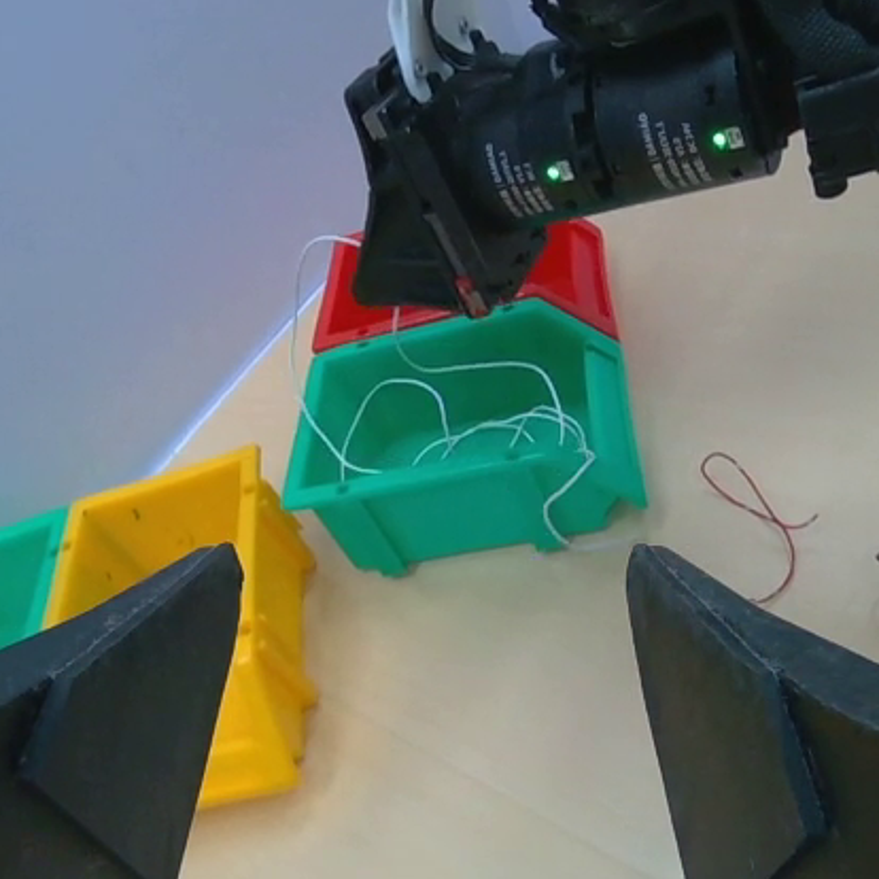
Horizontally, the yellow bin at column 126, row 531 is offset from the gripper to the left.
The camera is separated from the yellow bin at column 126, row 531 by forty-nine centimetres.
